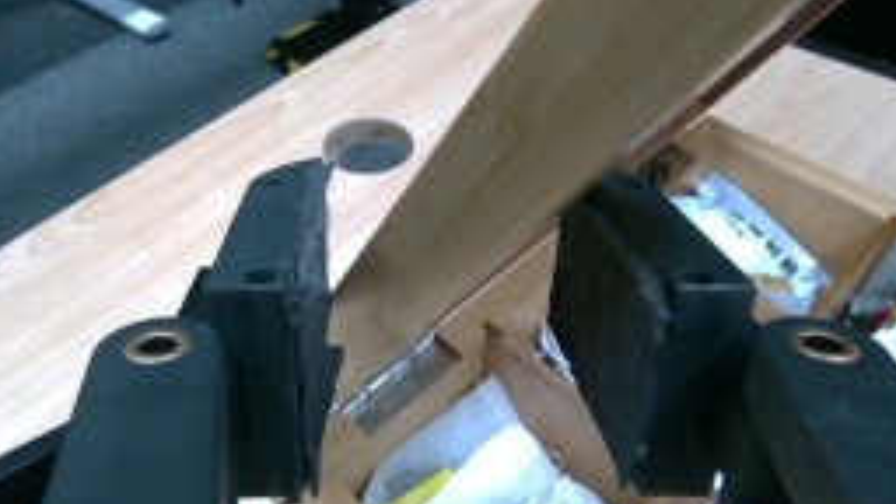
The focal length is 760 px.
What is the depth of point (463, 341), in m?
0.234
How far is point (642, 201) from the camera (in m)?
0.098
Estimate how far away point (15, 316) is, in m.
0.341
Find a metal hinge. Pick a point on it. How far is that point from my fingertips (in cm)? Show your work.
Where the fingertips would meet: pixel (459, 258), depth ≈ 11.2 cm
Metal hinge: pixel (432, 358), depth ≈ 23.2 cm
Ahead = object depth - fingertip depth = 23.2 - 11.2 = 12.0 cm
Right of the fingertips ≈ 0.2 cm
Down from the fingertips ≈ 3.2 cm
Straight-line distance = sqrt(ahead^2 + right^2 + down^2) = sqrt(12.0^2 + 0.2^2 + 3.2^2) = 12.4 cm
